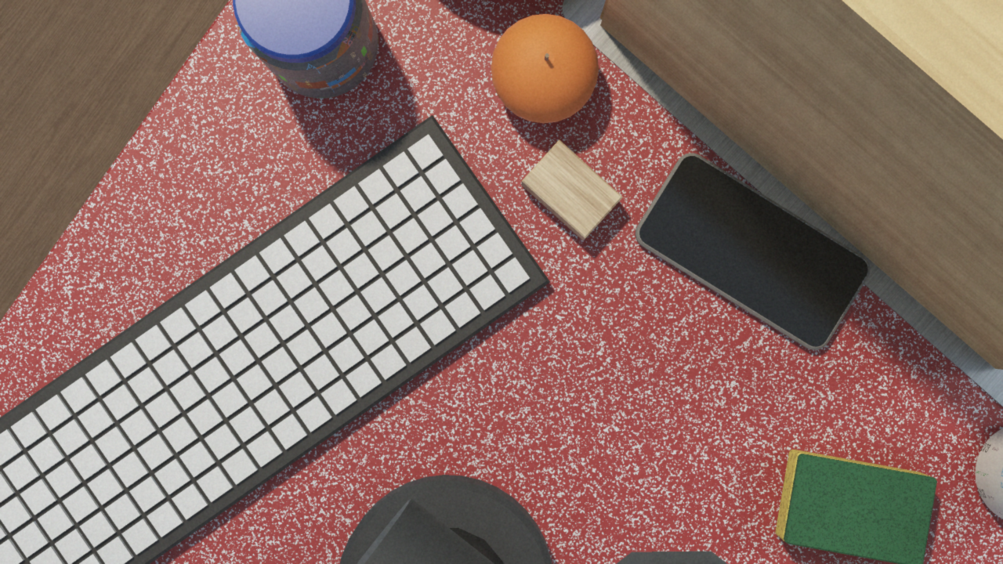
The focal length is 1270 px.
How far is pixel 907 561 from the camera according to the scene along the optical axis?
782 mm

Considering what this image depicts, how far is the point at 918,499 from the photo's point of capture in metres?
0.78

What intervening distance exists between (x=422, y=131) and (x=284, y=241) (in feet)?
0.37

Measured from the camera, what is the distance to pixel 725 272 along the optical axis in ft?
2.65

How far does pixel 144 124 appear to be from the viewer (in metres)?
0.82

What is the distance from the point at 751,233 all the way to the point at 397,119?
238 mm

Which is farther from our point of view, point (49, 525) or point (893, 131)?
point (49, 525)

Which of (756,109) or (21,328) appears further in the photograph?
(21,328)

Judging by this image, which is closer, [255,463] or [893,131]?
[893,131]

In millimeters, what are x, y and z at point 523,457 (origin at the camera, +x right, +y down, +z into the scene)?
(14, 112, 814)

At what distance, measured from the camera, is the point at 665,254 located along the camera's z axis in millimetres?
808

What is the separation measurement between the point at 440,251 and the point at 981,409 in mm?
360

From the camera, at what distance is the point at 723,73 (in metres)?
0.71

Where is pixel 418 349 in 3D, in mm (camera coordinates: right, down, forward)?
(-52, 43, 799)

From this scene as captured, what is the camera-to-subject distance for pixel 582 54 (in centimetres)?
76.6

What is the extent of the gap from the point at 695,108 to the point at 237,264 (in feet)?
1.01

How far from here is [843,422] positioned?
815 mm
